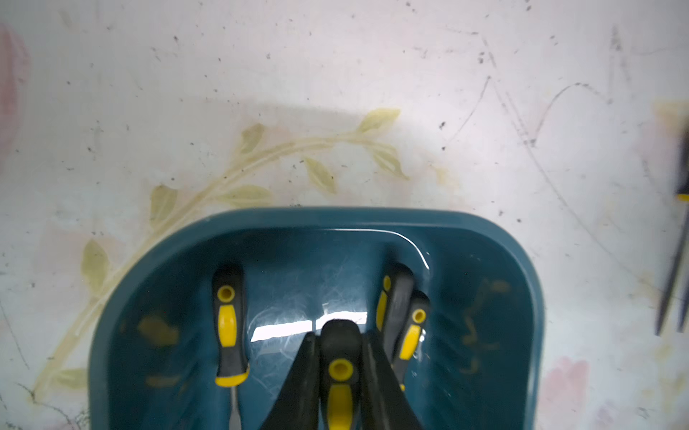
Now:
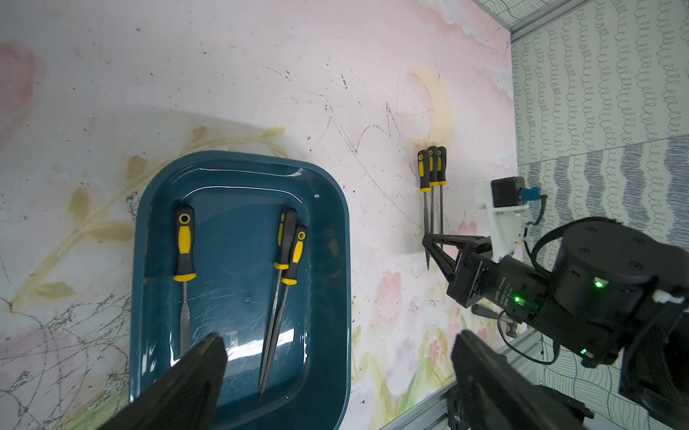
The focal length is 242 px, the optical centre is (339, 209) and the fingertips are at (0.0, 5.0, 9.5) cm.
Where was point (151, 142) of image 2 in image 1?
[182, 160]
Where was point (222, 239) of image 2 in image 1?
[288, 312]
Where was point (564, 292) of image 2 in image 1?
out of view
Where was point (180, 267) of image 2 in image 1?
[224, 365]
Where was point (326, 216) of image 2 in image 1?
[469, 289]
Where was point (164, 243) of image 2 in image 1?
[200, 326]
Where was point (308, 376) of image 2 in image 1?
out of view
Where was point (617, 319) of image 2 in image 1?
out of view
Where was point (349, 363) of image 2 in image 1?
out of view
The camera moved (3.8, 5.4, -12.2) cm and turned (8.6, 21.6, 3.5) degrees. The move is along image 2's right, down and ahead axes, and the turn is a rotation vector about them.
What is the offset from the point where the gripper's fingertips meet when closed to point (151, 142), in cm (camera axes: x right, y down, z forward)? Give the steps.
Same point in image 1: (182, 160)
Lens distortion: small
With the camera's turn undone = (182, 160) rotated by (-8.6, -21.6, -3.5) degrees = (2, 201)
Shift in x = 2 - 151 = -149 px
Pixels from centre = 2 - 339 = -337 px
Depth = (focal length · move right - pixels from centre · move ahead) / shift = (242 · 3.8 - (-337) · (-12.2)) / (-149) = (919.6 - 4111.4) / (-149) = -3191.8 / (-149) = 21.4 cm
Right of the camera ≈ -16.6 cm
Down from the camera ≈ -5.6 cm
From the fingertips = (right, down, depth) - fingertips = (-16.6, -5.6, 21.4) - (0.0, 5.0, 9.5) = (-16.6, -10.6, 11.9) cm
Would the fingertips close on that exact spot? no
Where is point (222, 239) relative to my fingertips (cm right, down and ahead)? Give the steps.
Same point in image 1: (288, 312)
Lens distortion: small
With the camera's turn undone = (288, 312) rotated by (-8.6, -21.6, -3.5) degrees = (178, 389)
Shift in y = 389 - 239 = 150 px
Pixels from centre = 389 - 209 = 180 px
Depth = (focal length · move down - pixels from centre · move ahead) / shift = (242 · 5.4 - 180 · (-12.2)) / 150 = (1306.8 - (-2196)) / 150 = 3502.8 / 150 = 23.4 cm
Right of the camera ≈ -11.3 cm
Down from the camera ≈ 2.7 cm
From the fingertips = (right, down, depth) - fingertips = (-11.3, 2.7, 23.4) - (0.0, 5.0, 9.5) = (-11.3, -2.3, 13.9) cm
Would the fingertips close on that exact spot? no
